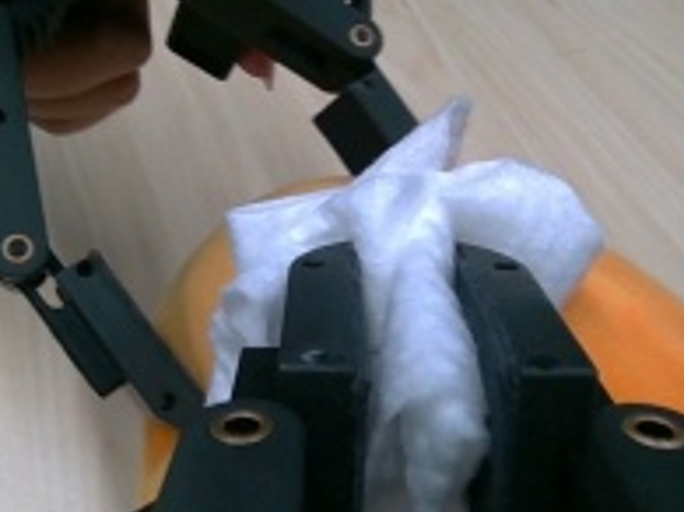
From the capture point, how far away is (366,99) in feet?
0.53

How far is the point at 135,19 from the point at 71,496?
13.0cm

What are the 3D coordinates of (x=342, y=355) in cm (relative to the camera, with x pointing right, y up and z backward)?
(0.0, -0.9, -7.1)

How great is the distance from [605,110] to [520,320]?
299mm

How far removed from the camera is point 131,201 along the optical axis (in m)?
0.29

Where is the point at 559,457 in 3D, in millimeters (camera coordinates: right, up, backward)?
(20, -19, -72)

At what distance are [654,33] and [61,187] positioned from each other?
1.002 feet

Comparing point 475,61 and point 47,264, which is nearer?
point 47,264

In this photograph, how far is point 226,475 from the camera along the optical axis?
0.06 m

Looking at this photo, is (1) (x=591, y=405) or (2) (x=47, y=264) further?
(2) (x=47, y=264)

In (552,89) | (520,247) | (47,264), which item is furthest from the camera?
(552,89)

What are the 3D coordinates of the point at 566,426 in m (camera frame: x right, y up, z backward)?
(0.021, -0.016, -0.072)

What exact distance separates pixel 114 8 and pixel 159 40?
0.19 meters

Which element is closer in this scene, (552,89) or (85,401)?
(85,401)

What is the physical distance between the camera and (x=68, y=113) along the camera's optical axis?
19.1cm

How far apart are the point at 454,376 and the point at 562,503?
0.02 m

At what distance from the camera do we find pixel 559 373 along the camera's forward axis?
0.07 metres

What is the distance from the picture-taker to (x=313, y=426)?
0.07m

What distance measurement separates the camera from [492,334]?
0.259 ft

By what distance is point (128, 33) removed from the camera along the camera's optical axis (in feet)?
0.58

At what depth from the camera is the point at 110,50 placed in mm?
177

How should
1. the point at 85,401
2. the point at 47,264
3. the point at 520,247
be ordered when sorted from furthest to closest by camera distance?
the point at 85,401
the point at 47,264
the point at 520,247
